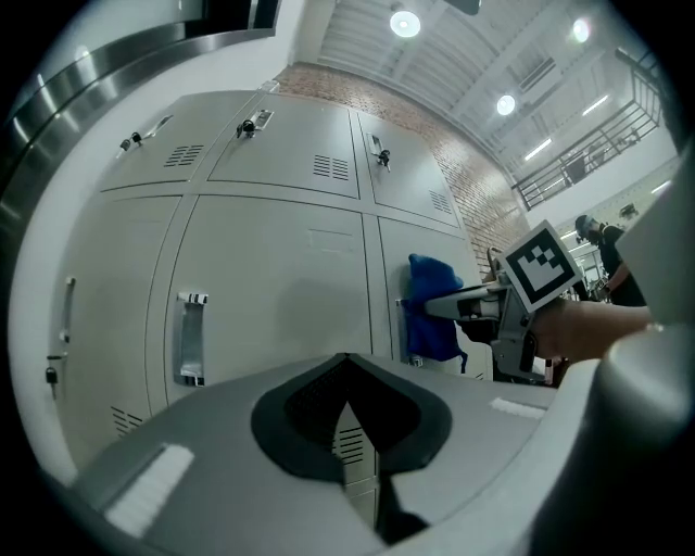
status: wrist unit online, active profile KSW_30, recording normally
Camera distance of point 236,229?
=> It's 7.5in away.
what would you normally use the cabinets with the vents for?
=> they're normally used to store things behind a locked door.
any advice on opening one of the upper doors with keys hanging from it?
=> check if it's locked and turn the key gently first, then pull the handle without forcing it.
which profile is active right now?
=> KSW_30
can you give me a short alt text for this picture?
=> a fisheye view of pale metal lockers with a gripper holding a blue cloth beside them.
